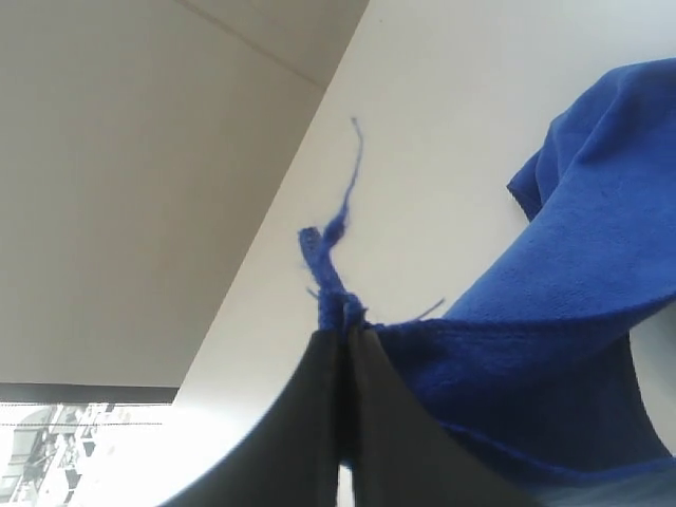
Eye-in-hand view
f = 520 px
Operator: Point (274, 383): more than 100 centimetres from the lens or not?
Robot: nope
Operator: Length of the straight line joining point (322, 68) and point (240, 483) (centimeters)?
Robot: 97.2
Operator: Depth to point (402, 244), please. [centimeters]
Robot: 54.1
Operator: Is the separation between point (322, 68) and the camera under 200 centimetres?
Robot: yep
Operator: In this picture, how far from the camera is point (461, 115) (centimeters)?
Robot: 53.3
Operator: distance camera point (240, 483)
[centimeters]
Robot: 6.4
